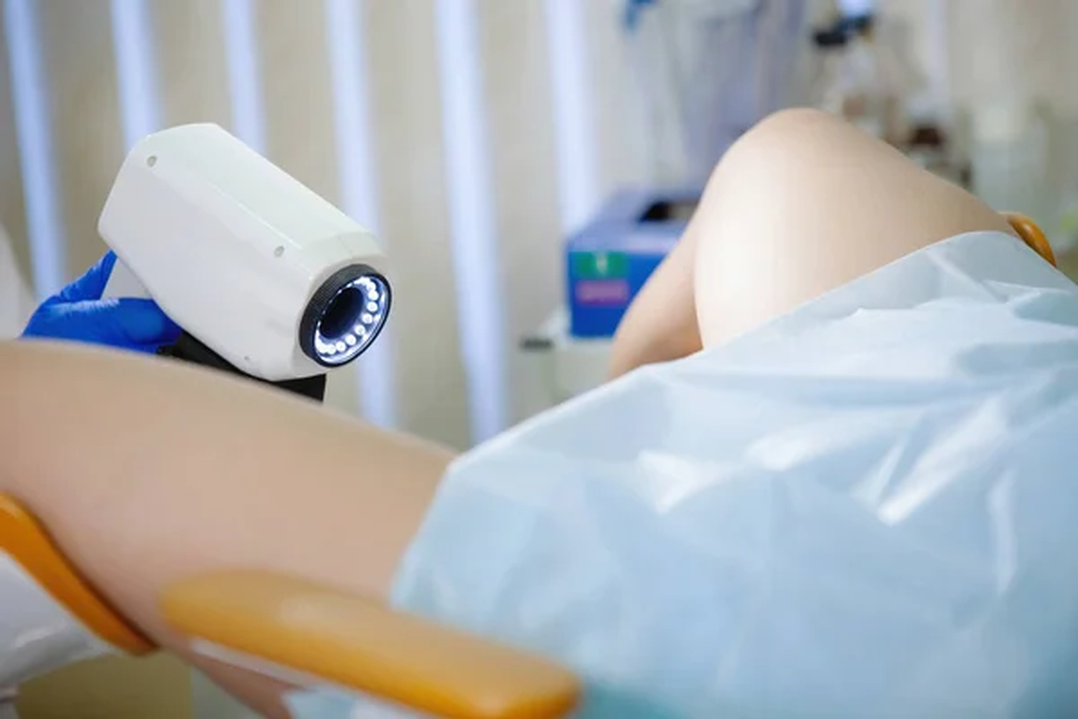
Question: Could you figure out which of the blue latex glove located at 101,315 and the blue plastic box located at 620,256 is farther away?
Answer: That would be the blue plastic box.

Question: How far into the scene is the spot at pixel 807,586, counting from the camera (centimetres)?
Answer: Around 109 centimeters.

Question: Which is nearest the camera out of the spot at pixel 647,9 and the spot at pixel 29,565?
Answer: The spot at pixel 29,565 is closer.

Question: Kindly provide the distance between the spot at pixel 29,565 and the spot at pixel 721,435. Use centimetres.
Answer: roughly 42 centimeters

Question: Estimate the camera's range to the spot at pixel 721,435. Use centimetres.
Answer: I'd estimate 116 centimeters.

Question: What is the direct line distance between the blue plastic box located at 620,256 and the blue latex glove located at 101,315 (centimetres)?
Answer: About 75 centimeters.

